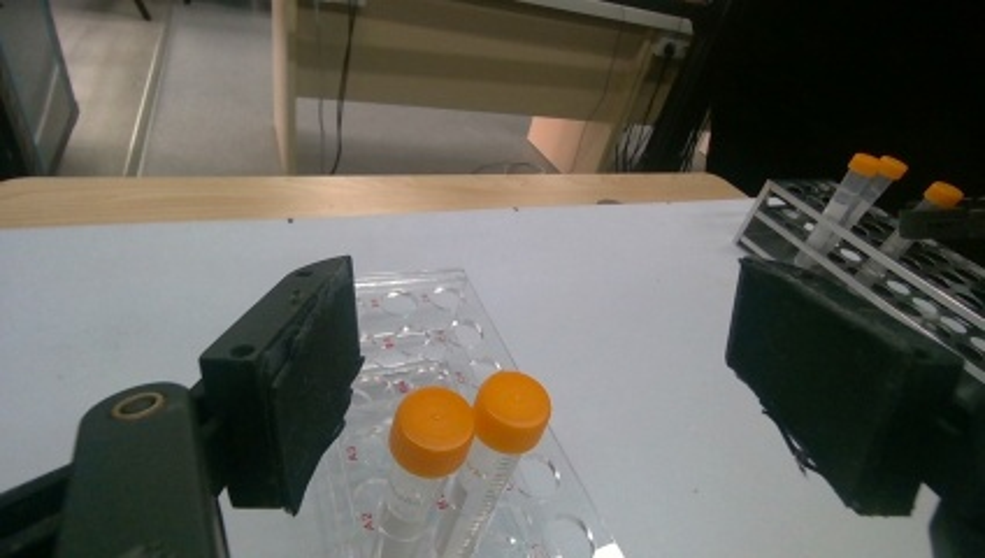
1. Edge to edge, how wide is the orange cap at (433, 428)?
20 millimetres
